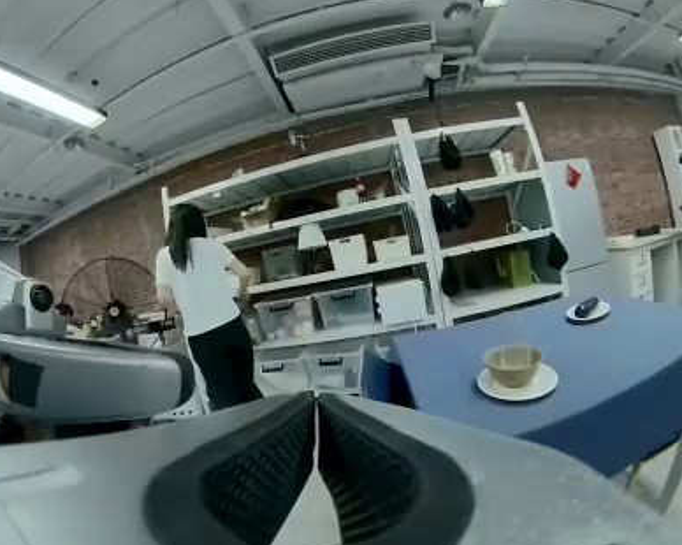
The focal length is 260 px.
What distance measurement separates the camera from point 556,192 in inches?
65.62

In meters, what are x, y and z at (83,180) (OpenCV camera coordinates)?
(-3.514, -1.263, 2.573)

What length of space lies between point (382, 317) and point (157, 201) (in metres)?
2.770

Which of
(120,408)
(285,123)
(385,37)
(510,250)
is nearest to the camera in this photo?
(120,408)

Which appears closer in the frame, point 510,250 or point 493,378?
point 493,378

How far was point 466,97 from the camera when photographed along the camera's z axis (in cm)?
225.7

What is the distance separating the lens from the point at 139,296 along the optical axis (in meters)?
2.573

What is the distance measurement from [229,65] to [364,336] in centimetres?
243.7

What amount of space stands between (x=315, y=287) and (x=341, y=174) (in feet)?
3.422

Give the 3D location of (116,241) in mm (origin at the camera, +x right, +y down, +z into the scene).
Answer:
(-2813, -376, 2673)

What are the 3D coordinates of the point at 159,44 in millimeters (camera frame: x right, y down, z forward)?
(-1267, -1636, 1268)

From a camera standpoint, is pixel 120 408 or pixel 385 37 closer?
pixel 120 408

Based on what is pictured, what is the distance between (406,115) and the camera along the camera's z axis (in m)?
2.318

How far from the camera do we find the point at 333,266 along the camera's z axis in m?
2.187

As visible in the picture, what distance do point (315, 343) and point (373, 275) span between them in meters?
0.774

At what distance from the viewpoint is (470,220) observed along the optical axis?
1.671m

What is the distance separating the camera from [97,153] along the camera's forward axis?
6.524 ft

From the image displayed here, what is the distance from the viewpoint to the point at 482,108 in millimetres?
2249

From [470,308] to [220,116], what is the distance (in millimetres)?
2936

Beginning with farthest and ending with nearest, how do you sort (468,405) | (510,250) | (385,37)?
(510,250), (385,37), (468,405)

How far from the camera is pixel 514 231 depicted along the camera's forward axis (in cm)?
223.7

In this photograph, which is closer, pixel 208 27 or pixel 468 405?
pixel 468 405

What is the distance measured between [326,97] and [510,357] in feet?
7.875
